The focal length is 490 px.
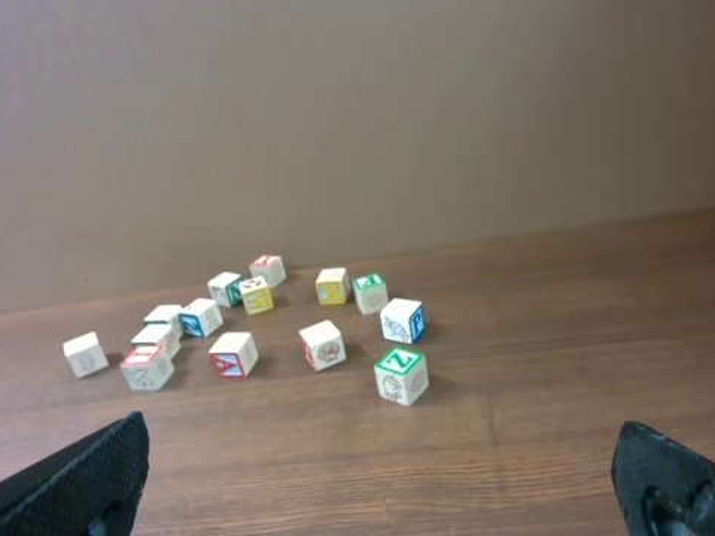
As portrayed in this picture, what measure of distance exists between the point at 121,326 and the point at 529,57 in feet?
1.853

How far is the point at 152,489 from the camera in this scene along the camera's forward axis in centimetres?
34.6

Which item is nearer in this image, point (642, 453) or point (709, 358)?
point (642, 453)

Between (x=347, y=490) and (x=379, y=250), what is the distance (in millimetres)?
366

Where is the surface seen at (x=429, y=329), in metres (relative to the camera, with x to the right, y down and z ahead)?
(0.070, 0.059, 0.462)

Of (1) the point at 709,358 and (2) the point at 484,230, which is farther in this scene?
(2) the point at 484,230

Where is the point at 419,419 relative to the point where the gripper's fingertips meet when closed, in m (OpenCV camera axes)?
(0.042, 0.078, 0.263)

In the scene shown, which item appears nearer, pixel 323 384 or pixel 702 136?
pixel 323 384

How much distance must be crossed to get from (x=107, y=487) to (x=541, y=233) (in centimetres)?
60.9

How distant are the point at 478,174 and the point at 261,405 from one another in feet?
1.218

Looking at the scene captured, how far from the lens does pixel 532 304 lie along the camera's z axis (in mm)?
470

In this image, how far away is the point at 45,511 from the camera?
0.227 feet

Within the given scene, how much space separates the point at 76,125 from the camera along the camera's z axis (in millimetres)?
578

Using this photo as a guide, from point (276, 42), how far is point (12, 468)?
467mm

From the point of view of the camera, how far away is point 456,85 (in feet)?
1.785

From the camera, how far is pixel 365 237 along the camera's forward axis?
629 mm

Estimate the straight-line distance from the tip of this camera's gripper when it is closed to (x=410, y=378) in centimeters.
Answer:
27.8

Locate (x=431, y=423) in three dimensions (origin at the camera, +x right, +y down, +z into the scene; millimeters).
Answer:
(55, 114, 353)

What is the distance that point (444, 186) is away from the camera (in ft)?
1.954

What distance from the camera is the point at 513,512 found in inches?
10.86

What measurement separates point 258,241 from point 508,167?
330mm

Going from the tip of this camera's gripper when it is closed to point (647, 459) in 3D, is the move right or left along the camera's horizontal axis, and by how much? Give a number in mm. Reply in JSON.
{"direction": "right", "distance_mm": 46}

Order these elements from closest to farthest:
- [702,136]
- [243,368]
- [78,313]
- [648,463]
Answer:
[648,463], [243,368], [702,136], [78,313]

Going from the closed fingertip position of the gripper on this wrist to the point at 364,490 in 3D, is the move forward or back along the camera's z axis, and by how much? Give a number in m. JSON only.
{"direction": "forward", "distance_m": 0.215}

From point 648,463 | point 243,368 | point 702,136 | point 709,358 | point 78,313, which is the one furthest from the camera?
point 78,313

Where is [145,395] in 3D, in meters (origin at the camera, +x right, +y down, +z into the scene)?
(-0.194, 0.117, 0.451)

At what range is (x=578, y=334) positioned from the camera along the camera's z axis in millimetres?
413
